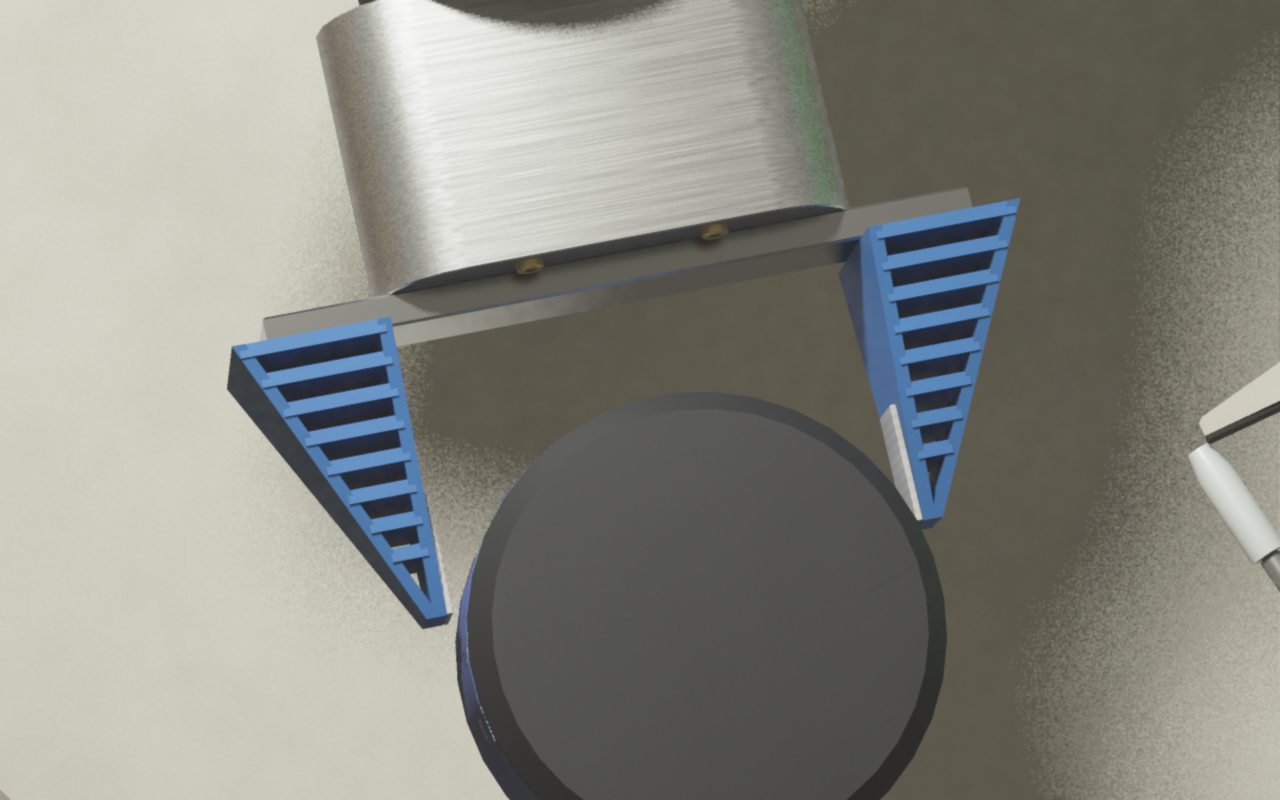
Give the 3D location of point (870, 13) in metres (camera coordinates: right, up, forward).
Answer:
(0.059, 0.099, 1.141)

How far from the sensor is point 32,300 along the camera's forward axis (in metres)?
1.12

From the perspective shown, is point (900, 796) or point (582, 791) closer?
point (582, 791)

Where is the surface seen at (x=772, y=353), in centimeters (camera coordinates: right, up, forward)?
(3.3, 1.2, 111.0)

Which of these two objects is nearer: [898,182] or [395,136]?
[395,136]

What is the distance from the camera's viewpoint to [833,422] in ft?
3.62

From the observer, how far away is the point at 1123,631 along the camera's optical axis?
108.5cm

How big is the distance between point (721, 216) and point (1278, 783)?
333 millimetres

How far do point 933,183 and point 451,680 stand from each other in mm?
176

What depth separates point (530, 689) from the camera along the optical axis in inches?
30.48

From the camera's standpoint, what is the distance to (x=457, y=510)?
3.598 feet

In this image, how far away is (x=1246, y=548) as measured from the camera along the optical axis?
1.00 m

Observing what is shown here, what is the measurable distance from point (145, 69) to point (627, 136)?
0.36 m

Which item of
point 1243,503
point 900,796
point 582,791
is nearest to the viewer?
point 582,791

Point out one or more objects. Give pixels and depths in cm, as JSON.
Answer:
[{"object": "can", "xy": [701, 613], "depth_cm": 78.1}]

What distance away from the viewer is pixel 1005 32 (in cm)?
113.9

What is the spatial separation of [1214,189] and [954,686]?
14.6 centimetres

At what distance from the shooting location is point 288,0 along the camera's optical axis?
1143 millimetres
